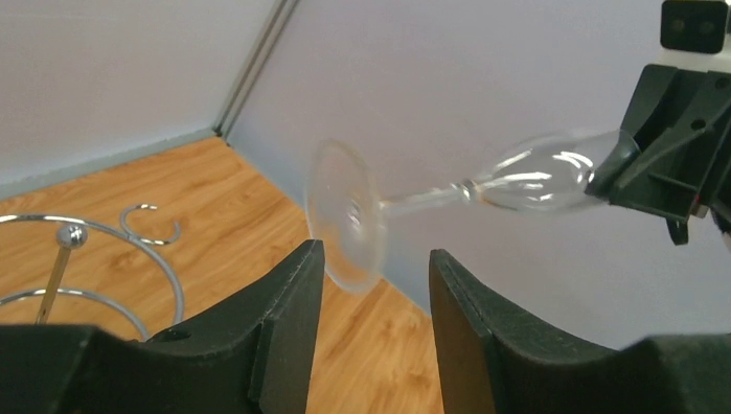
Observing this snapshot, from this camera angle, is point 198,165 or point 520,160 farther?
point 198,165

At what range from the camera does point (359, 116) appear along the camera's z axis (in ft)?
2.871

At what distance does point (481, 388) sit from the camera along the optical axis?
0.070m

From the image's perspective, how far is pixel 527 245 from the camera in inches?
33.37

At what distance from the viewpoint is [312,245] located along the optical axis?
0.448 ft

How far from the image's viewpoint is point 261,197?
33.90 inches

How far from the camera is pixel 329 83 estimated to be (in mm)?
872

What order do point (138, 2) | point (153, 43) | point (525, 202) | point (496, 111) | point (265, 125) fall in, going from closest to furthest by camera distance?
point (525, 202) < point (138, 2) < point (153, 43) < point (496, 111) < point (265, 125)

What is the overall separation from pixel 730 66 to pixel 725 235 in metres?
0.189

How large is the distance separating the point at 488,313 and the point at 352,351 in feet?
2.150

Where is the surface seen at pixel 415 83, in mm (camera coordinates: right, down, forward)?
(91, -226, 814)

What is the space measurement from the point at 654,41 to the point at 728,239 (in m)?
0.389

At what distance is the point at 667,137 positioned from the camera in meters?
0.279

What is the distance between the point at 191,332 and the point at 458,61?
77.6cm

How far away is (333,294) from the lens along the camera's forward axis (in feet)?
2.557

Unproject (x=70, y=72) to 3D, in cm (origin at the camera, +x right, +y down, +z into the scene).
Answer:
(-36.8, -16.8, 56.2)

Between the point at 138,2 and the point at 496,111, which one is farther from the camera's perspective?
the point at 496,111

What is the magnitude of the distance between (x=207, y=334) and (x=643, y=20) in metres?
0.789

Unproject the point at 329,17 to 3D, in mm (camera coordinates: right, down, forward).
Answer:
(-66, -351, 825)

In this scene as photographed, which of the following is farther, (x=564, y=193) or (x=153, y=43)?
(x=153, y=43)

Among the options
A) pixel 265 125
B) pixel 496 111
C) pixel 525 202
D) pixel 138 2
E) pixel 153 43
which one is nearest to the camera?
pixel 525 202

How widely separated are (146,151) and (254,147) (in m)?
0.246

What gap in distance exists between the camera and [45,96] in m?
0.555
